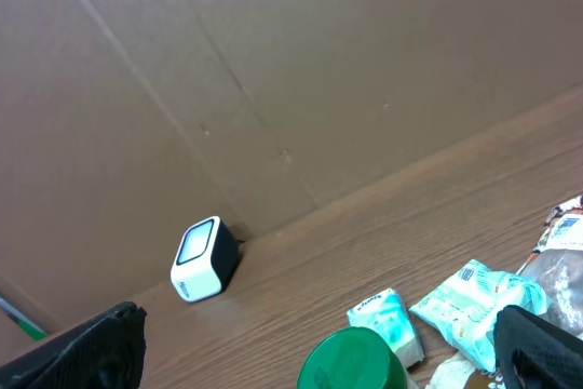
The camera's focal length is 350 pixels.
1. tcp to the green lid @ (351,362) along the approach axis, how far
82 millimeters.
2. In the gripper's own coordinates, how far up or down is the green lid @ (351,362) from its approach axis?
Down by 115 millimeters.
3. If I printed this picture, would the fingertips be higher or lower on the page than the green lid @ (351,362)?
Higher.
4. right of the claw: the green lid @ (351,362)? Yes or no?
Yes.
